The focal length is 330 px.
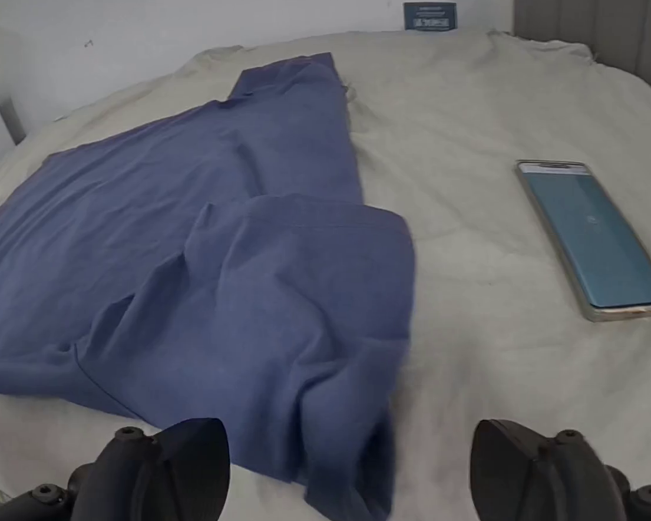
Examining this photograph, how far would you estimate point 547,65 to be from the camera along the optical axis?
0.42 m

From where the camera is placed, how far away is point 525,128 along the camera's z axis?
11.89 inches

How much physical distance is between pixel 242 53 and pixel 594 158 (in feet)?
3.17

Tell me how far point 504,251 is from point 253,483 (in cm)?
20.0

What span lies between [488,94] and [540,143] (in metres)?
0.13

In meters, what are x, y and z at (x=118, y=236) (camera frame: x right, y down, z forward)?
(-0.197, -0.024, 0.280)

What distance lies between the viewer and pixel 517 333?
155mm

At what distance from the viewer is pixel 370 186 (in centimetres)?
26.5

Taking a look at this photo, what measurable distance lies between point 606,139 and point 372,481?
39.3 centimetres

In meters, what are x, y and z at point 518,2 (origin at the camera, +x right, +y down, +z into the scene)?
(0.558, -0.785, 0.691)

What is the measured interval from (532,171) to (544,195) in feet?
0.12

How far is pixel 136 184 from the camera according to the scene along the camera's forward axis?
35.0cm

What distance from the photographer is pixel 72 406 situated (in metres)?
0.16

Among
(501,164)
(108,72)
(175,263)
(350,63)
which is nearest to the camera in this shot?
(175,263)

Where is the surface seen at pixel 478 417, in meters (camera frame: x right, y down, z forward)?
(0.068, 0.071, 0.130)

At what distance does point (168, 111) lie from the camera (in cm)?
54.8

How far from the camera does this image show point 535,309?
16.3cm

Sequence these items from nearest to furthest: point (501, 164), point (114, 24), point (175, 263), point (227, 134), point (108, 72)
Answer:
point (175, 263) < point (501, 164) < point (227, 134) < point (114, 24) < point (108, 72)

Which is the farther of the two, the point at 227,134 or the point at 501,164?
the point at 227,134

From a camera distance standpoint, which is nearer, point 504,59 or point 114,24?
point 504,59

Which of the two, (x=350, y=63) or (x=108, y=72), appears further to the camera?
(x=108, y=72)

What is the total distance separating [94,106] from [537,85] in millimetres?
1236

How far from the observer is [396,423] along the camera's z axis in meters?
0.14
